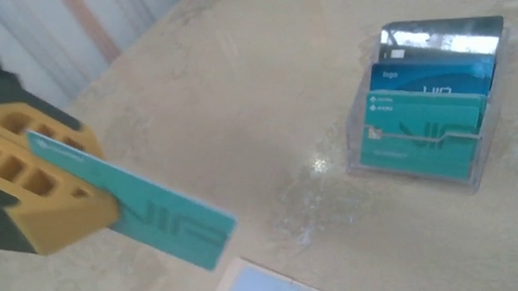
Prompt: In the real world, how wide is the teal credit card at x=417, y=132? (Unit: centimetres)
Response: 8.5

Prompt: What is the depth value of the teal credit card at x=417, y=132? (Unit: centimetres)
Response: 31.2

